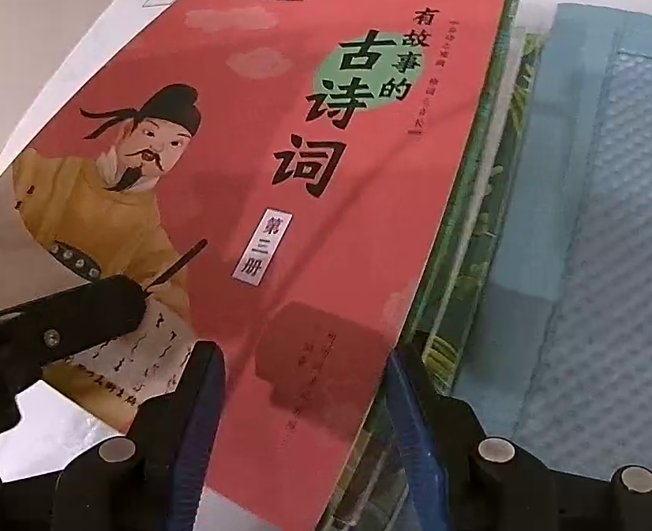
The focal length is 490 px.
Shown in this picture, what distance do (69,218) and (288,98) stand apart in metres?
0.093

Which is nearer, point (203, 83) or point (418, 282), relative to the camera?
point (418, 282)

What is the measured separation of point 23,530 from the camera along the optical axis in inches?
2.41

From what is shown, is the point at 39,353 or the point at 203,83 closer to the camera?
the point at 39,353

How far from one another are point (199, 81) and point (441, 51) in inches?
3.92

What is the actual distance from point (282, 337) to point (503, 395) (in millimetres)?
73

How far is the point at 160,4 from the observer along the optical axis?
0.353 metres

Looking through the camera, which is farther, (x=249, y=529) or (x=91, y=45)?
(x=91, y=45)

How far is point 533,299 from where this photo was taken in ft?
0.512

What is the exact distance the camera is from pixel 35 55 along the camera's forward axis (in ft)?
3.268

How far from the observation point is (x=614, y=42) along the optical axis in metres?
0.186

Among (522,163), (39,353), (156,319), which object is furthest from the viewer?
(522,163)

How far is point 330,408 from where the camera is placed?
123mm

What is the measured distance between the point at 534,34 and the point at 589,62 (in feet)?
0.117

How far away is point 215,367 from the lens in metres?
0.110

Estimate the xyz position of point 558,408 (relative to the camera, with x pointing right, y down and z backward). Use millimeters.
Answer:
(74, 46, -139)

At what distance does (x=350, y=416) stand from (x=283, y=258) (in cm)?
5.2

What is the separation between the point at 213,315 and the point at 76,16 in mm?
1292

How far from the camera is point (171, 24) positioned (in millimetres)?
211

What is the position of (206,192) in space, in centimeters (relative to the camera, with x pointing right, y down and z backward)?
(-4.2, -2.5, -16.5)

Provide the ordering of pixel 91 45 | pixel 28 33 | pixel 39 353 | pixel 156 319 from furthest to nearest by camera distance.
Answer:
pixel 28 33, pixel 91 45, pixel 156 319, pixel 39 353

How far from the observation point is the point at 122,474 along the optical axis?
0.070m

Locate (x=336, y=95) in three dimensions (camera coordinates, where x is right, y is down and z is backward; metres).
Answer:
(0.004, -0.062, -0.170)
